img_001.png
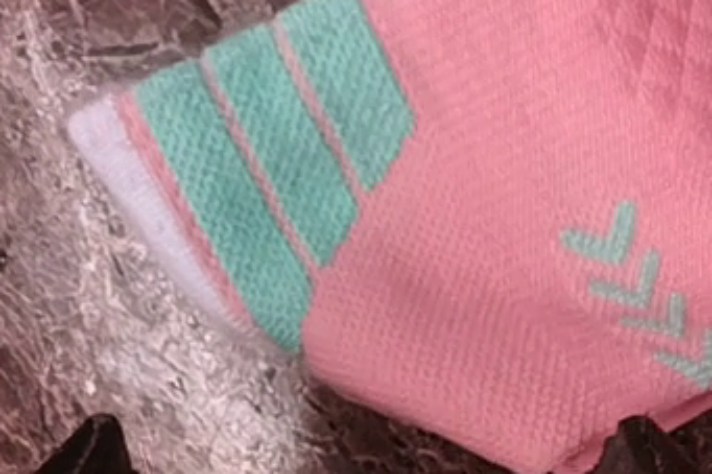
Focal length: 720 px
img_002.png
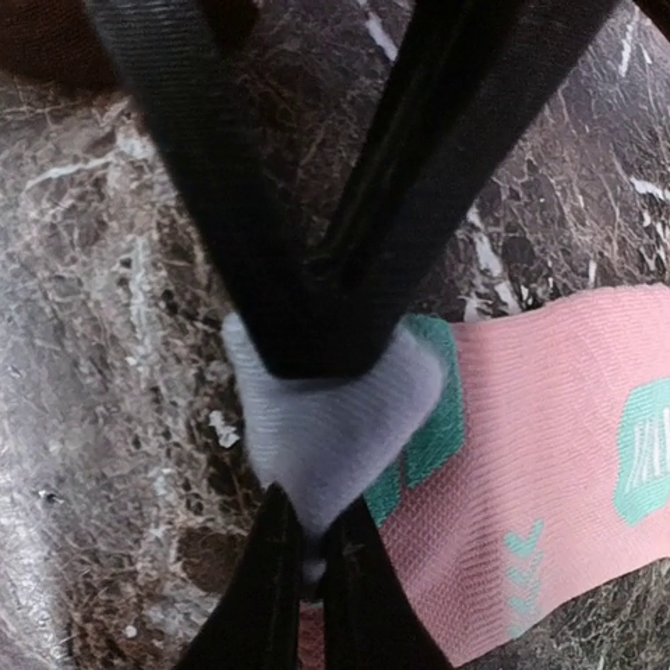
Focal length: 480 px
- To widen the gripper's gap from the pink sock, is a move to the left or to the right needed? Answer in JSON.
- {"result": "left"}
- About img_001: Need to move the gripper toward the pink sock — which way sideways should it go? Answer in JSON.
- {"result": "right"}
